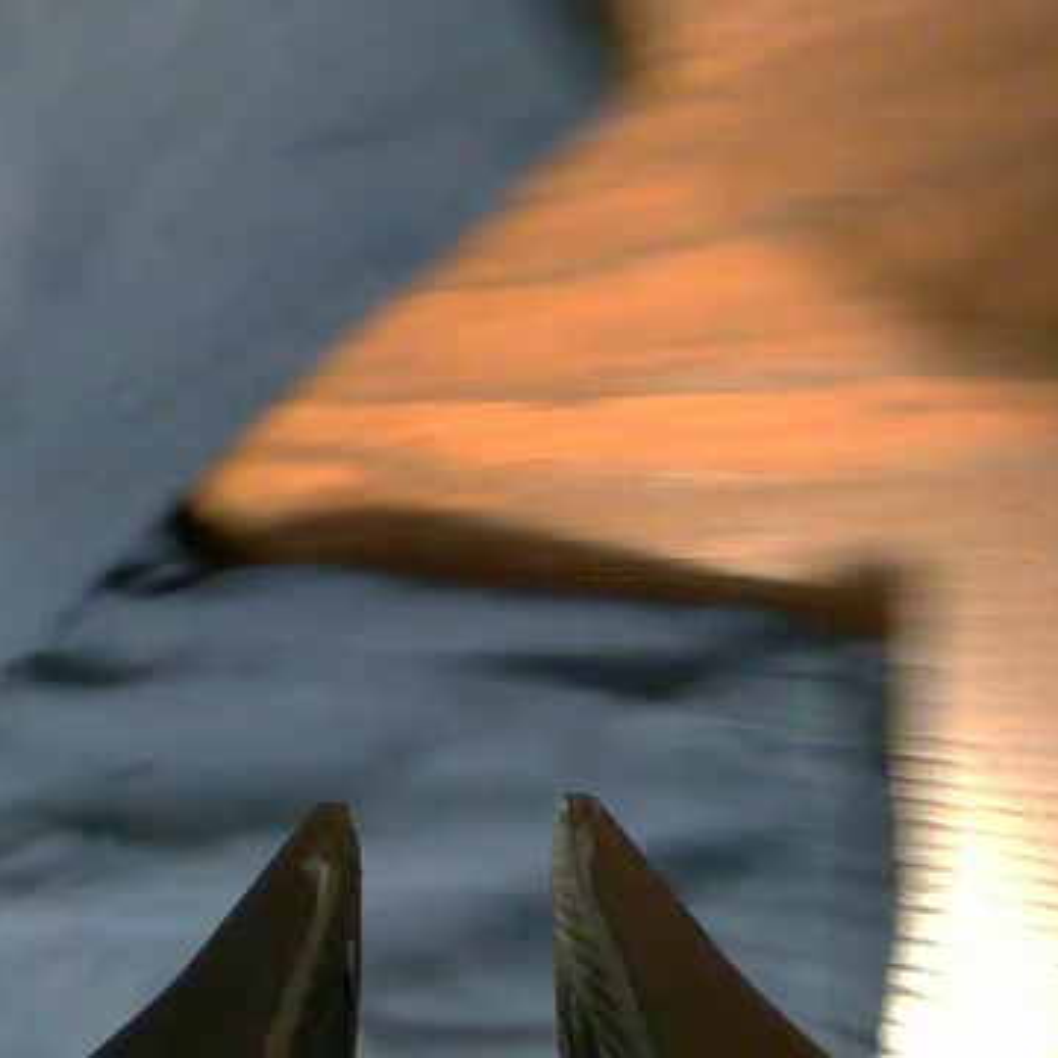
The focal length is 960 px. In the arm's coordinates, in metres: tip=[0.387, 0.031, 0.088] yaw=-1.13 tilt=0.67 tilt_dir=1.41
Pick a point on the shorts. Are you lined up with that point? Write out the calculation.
Shorts: pixel (257, 794)
Spot straight below the gripper: (743, 682)
Error right in the image ≈ -0.127 m
Error up in the image ≈ -0.047 m
Image right, in the arm's axes = (cos(yaw), sin(yaw)) = (cos(-1.13), sin(-1.13)) = (0.427, -0.904)
Image up, in the arm's axes = (-sin(yaw), cos(yaw)) = (0.904, 0.427)
Move = error right × image right + error up × image up = -0.127 × (0.427, -0.904) + (-0.047) × (0.904, 0.427) = (-0.097, 0.095) m
Goal = tip + move = (0.387, 0.031) + (-0.097, 0.095) = (0.290, 0.126) m
Length of the move = √((-0.097)² + 0.095²) = 0.136 m
Lined up (within 0.02 m)? 0.136 ≥ 0.02, so no
